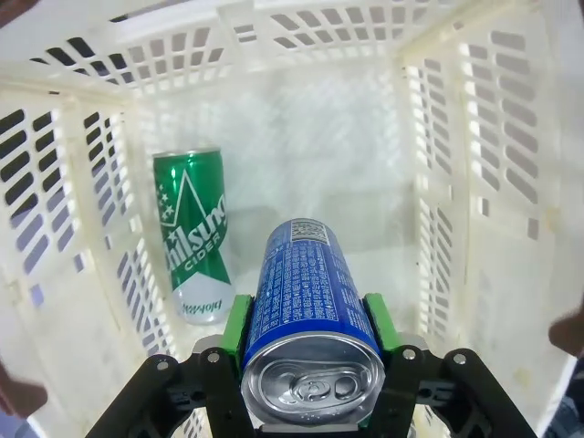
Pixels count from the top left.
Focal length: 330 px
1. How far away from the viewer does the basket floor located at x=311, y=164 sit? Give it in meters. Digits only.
0.263
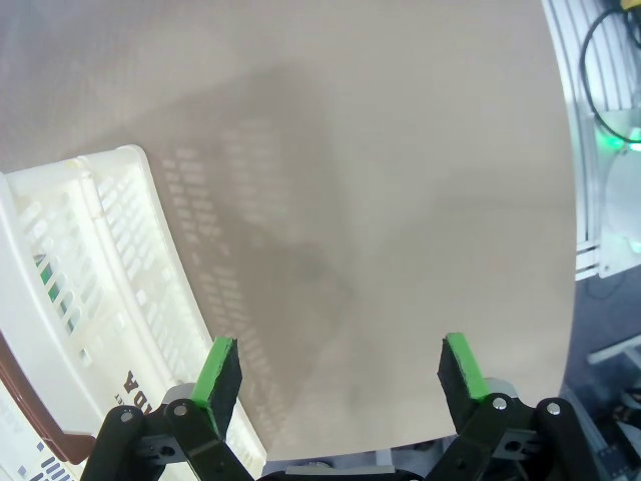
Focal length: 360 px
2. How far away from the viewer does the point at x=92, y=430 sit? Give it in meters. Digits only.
0.155
